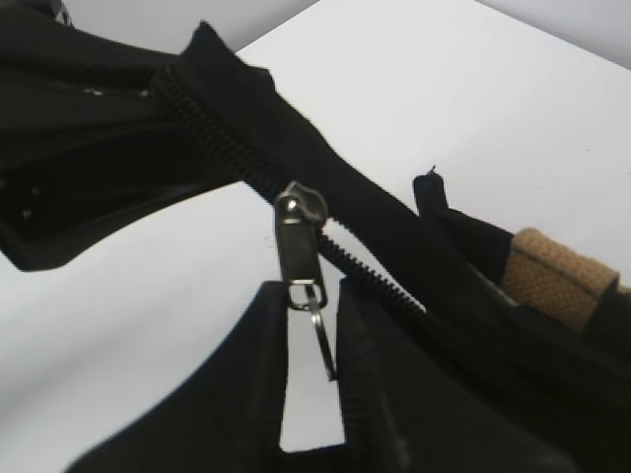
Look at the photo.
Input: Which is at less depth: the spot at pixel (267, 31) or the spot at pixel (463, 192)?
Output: the spot at pixel (463, 192)
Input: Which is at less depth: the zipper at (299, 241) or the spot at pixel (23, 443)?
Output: the zipper at (299, 241)
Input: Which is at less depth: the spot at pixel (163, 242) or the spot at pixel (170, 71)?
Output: the spot at pixel (170, 71)
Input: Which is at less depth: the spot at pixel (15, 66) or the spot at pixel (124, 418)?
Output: the spot at pixel (15, 66)
